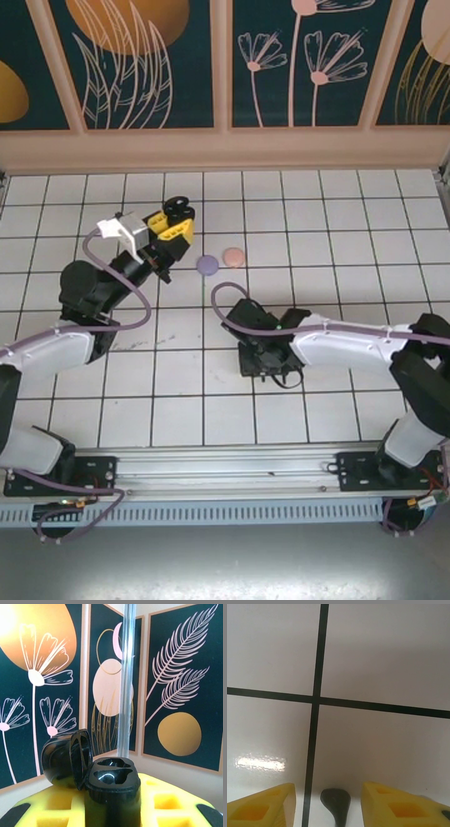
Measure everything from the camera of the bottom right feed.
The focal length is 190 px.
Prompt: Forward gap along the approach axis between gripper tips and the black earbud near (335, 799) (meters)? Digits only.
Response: 0.005

